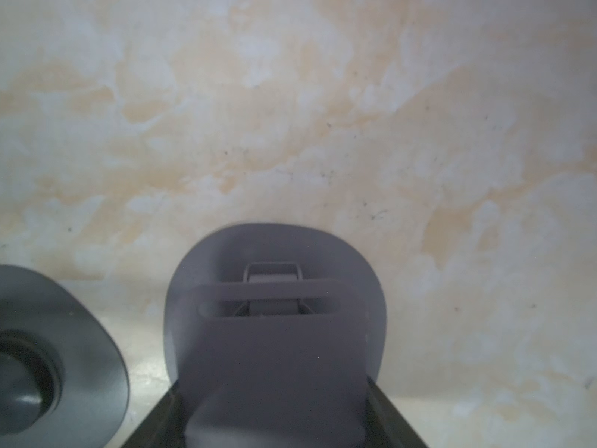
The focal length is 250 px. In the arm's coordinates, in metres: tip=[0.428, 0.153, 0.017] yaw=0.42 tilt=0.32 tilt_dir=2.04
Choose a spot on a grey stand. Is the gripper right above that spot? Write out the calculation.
Grey stand: pixel (272, 245)
Going straight down, the gripper lands at: (278, 377)
Offset right in the picture ≈ -0.003 m
Offset up in the picture ≈ 0.048 m
Picture right, in the arm's axes = (cos(yaw), sin(yaw)) = (cos(0.42), sin(0.42)) = (0.913, 0.408)
Picture up, in the arm's axes = (-sin(yaw), cos(yaw)) = (-0.408, 0.913)
Move = offset right · picture right + offset up · picture up = -0.003 · (0.913, 0.408) + 0.048 · (-0.408, 0.913) = (-0.022, 0.043) m
Target = tip + move = (0.428, 0.153) + (-0.022, 0.043) = (0.406, 0.196) m
Length of the move = √((-0.022)² + 0.043²) = 0.048 m
Lined up (within 0.02 m)? 0.048 ≥ 0.02, so no
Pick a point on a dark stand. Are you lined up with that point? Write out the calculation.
Dark stand: pixel (19, 349)
Going straight down, the gripper lands at: (278, 377)
Offset right in the picture ≈ -0.098 m
Offset up in the picture ≈ 0.010 m
Picture right, in the arm's axes = (cos(yaw), sin(yaw)) = (cos(0.42), sin(0.42)) = (0.913, 0.408)
Picture up, in the arm's axes = (-sin(yaw), cos(yaw)) = (-0.408, 0.913)
Move = offset right · picture right + offset up · picture up = -0.098 · (0.913, 0.408) + 0.010 · (-0.408, 0.913) = (-0.094, -0.031) m
Target = tip + move = (0.428, 0.153) + (-0.094, -0.031) = (0.334, 0.122) m
Length of the move = √((-0.094)² + (-0.031)²) = 0.099 m
Lined up (within 0.02 m)? 0.099 ≥ 0.02, so no
